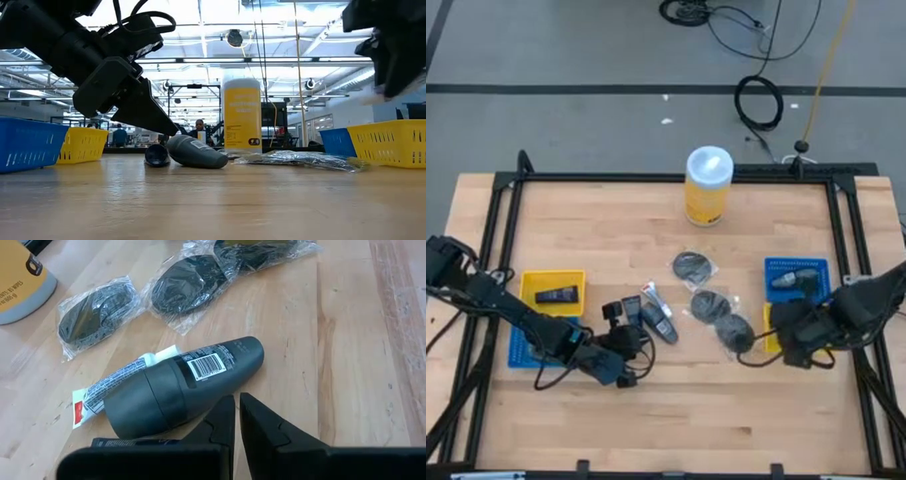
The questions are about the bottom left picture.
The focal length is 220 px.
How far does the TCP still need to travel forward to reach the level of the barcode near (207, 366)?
0.036 m
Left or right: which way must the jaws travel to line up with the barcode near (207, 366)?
left
